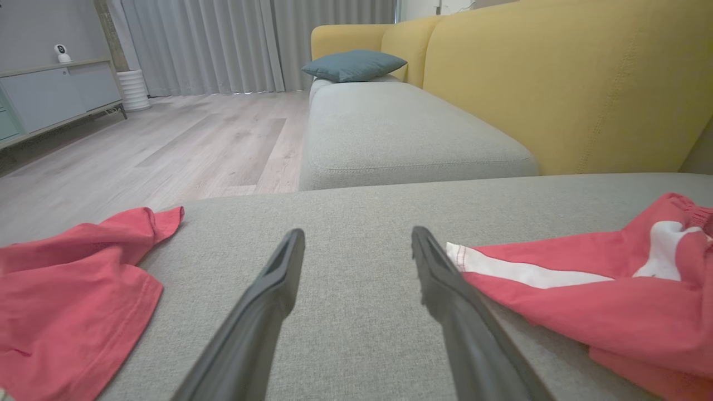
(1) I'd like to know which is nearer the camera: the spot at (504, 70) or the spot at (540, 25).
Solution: the spot at (540, 25)
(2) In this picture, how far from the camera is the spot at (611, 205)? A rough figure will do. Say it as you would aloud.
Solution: three hundred forty-five millimetres
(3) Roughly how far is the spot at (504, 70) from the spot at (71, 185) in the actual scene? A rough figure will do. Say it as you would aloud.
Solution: one thousand nine hundred thirty-four millimetres
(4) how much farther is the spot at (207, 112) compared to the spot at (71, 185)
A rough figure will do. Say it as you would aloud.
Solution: one thousand two hundred forty millimetres
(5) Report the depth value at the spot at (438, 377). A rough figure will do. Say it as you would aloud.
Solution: one hundred seventy-eight millimetres
